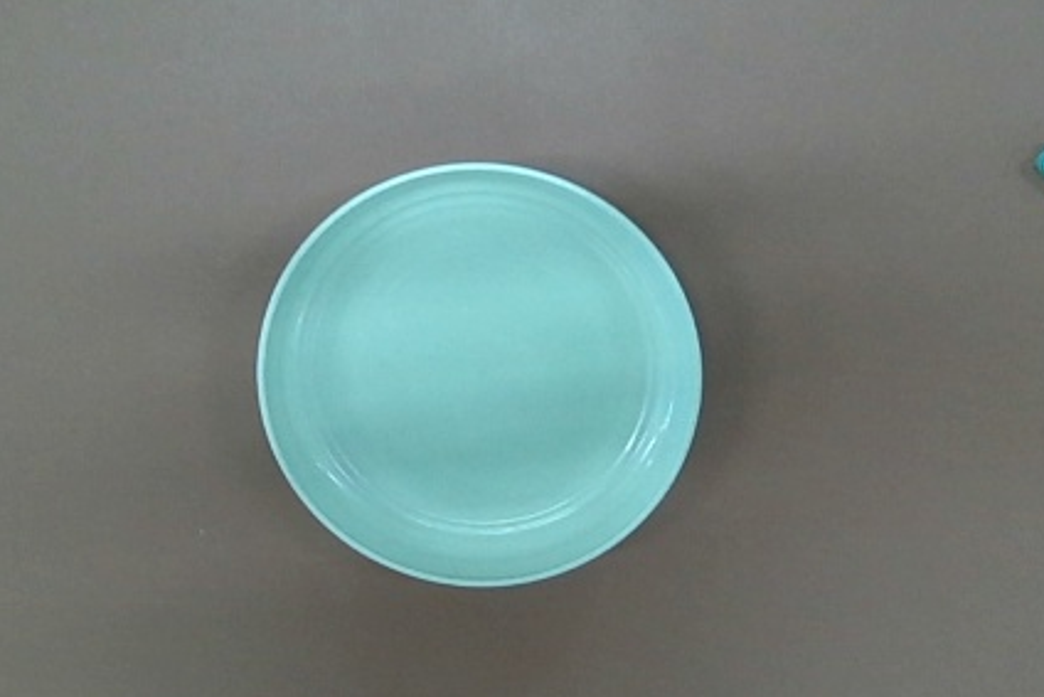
1. Does the green plate fit in 10 in of space side to side?
Options: Yes | No
Yes
2. I want to know how far the green plate is from the camera.
Options: 25.2 in | 17.4 in
17.4 in
